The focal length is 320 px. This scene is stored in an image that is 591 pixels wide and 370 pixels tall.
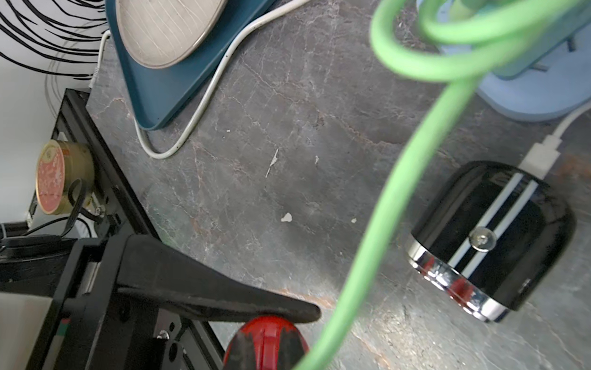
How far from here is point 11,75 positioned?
0.415 metres

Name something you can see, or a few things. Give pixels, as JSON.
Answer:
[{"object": "close green cable", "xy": [455, 47]}]

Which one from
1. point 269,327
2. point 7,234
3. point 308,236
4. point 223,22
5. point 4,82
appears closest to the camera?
point 269,327

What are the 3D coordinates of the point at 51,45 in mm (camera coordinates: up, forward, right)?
(193, 426, -362)

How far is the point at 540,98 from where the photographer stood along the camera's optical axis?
0.503 ft

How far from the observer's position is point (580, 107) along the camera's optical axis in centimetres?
17.0

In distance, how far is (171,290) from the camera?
118 millimetres

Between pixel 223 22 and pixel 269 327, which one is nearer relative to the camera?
pixel 269 327

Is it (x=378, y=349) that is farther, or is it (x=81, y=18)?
(x=81, y=18)

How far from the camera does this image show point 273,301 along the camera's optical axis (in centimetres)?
12.1

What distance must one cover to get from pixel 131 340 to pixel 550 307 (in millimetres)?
202

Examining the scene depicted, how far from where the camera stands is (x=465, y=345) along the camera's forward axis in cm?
19.7

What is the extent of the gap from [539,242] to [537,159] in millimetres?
42

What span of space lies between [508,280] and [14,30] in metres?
0.583

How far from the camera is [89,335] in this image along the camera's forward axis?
0.109 metres

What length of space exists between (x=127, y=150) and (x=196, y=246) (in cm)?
16.5

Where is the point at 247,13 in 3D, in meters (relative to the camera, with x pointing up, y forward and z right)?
(0.141, 0.271, -0.044)

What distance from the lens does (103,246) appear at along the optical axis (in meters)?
0.128
